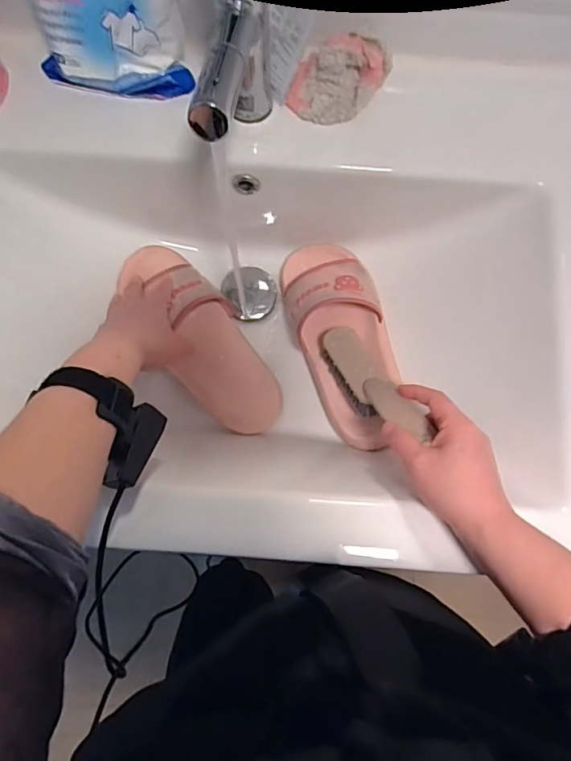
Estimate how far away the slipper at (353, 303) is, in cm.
57.3
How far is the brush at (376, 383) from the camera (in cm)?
50.3
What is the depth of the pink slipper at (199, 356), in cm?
59.0
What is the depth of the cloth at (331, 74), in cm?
49.2
